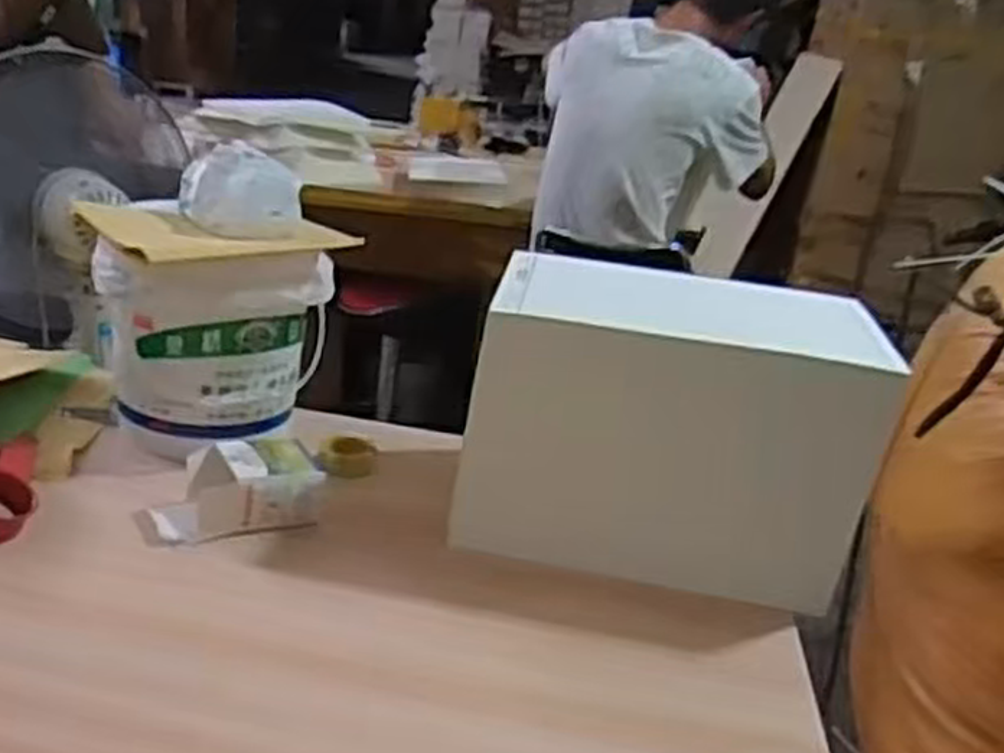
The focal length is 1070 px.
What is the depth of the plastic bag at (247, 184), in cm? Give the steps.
Opposite edges: (179, 188), (301, 188)
Actual span ≈ 12.9 cm
Apparent span = 301 - 179 = 122 px
Distance = focal length · actual span / apparent span = 1070 · 12.9 / 122 = 113.1 cm
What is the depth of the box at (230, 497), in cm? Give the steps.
Opposite edges: (135, 515), (324, 486)
Actual span ≈ 18.8 cm
Apparent span = √((324 - 135)² + (515 - 486)²) = 191 px
Distance = focal length · actual span / apparent span = 1070 · 18.8 / 191 = 105.3 cm
